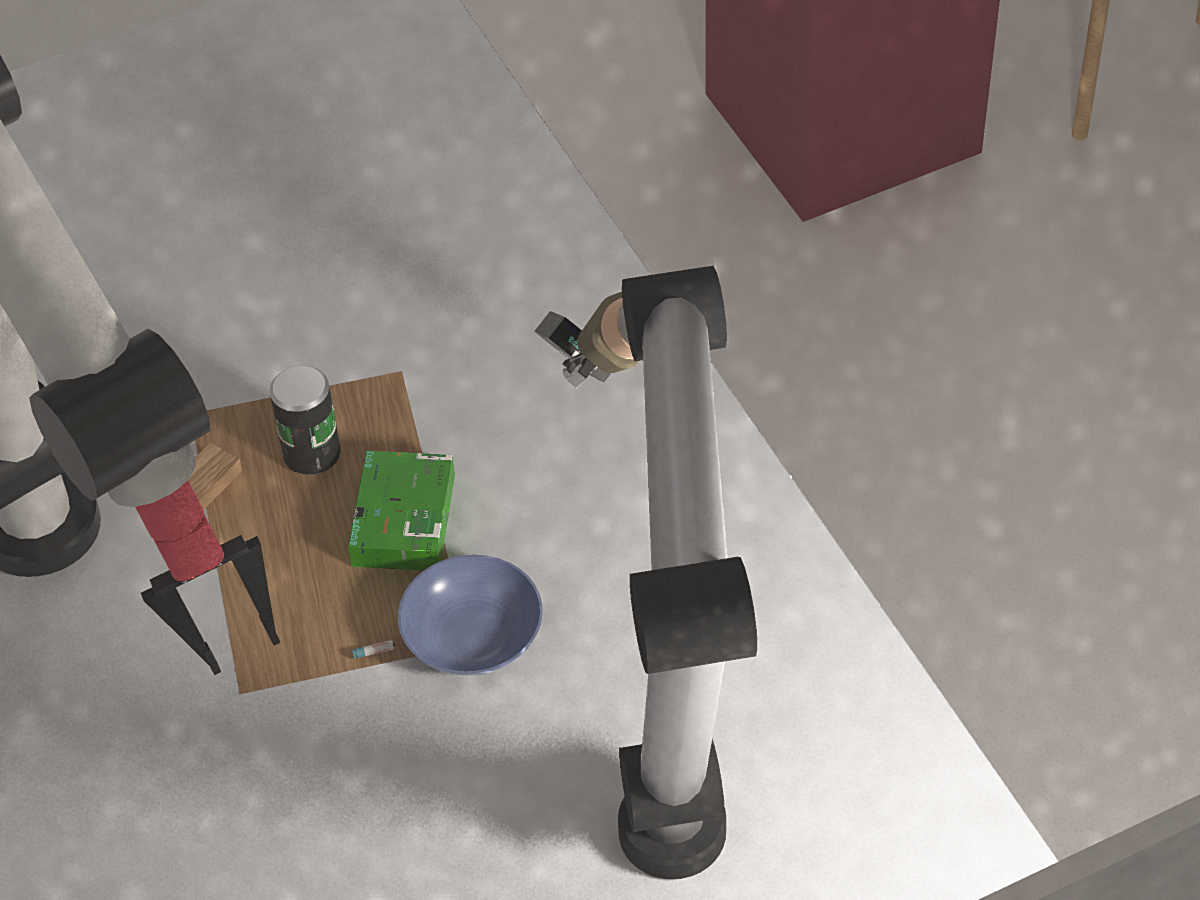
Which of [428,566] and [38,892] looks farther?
[428,566]

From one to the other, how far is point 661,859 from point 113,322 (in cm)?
78.2

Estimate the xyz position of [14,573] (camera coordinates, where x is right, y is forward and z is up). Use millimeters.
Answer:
(-647, 2792, -136)

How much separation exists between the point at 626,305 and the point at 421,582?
1.405 feet

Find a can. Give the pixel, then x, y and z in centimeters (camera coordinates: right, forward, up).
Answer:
(305, 420), at (-32.6, 279.4, 3.3)

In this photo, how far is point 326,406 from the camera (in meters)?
2.802

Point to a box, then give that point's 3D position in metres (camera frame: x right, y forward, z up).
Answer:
(401, 510), at (-0.219, 2.791, -0.067)

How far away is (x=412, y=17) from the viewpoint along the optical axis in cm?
335.5

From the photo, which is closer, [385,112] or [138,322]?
[138,322]

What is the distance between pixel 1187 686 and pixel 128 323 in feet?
5.329

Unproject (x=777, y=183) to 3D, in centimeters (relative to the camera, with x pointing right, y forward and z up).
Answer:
(30.2, 429.7, 45.3)

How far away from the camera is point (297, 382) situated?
2801 mm

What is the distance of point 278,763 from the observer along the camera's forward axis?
2635mm

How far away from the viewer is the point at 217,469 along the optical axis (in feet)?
9.368

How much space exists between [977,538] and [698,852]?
142.9 centimetres

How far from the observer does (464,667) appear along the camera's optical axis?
105.99 inches

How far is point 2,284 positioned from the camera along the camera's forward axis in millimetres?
2155

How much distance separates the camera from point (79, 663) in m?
2.723

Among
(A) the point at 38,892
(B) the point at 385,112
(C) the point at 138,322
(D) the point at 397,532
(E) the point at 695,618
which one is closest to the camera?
(E) the point at 695,618
